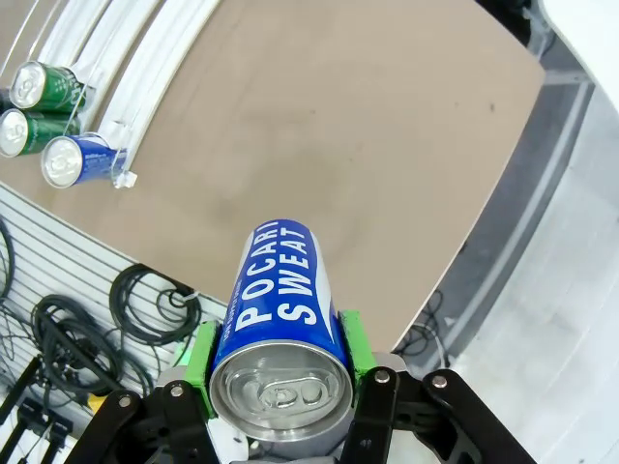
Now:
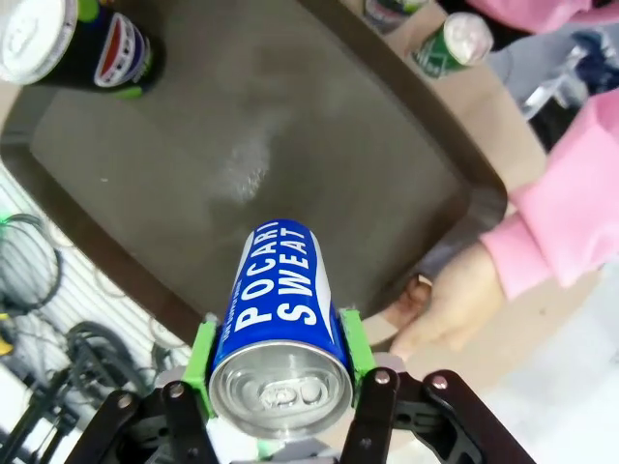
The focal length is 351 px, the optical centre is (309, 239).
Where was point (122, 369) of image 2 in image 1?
[90, 338]
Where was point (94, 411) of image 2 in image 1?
[85, 410]
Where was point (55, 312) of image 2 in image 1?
[16, 300]
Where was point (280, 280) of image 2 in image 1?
moved
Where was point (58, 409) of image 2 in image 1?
[45, 417]
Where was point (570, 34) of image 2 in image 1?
out of view
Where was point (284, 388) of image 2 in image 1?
moved
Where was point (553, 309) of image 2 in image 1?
[507, 109]
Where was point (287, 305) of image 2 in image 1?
moved
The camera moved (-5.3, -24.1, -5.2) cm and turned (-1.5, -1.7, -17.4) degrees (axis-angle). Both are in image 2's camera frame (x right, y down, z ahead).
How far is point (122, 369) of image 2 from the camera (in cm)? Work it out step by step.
In image 1: (90, 338)
Lens distortion: too large to triangulate
Depth ≈ 65.6 cm
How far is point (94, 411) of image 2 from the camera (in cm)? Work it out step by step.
In image 1: (85, 410)
Lens distortion: too large to triangulate
Depth ≈ 72.6 cm
